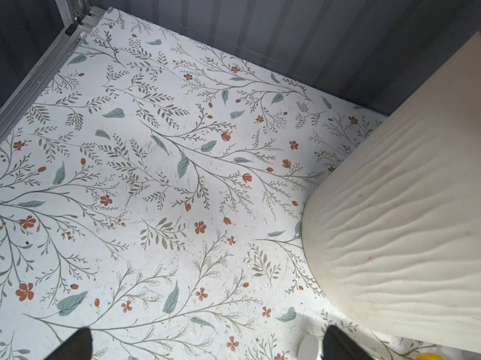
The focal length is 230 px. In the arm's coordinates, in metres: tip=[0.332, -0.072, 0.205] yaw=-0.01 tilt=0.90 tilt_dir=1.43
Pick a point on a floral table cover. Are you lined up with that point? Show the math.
Floral table cover: pixel (124, 223)
Going straight down, the gripper lands at: (177, 328)
Offset right in the picture ≈ -0.072 m
Offset up in the picture ≈ 0.114 m
Picture right, in the arm's axes = (cos(yaw), sin(yaw)) = (cos(-0.01), sin(-0.01)) = (1.000, -0.010)
Picture up, in the arm's axes = (-sin(yaw), cos(yaw)) = (0.010, 1.000)
Move = offset right × picture right + offset up × picture up = -0.072 × (1.000, -0.010) + 0.114 × (0.010, 1.000) = (-0.071, 0.115) m
Goal = tip + move = (0.332, -0.072) + (-0.071, 0.115) = (0.261, 0.043) m
Length of the move = √((-0.071)² + 0.115²) = 0.135 m
Lined up (within 0.02 m)? 0.135 ≥ 0.02, so no
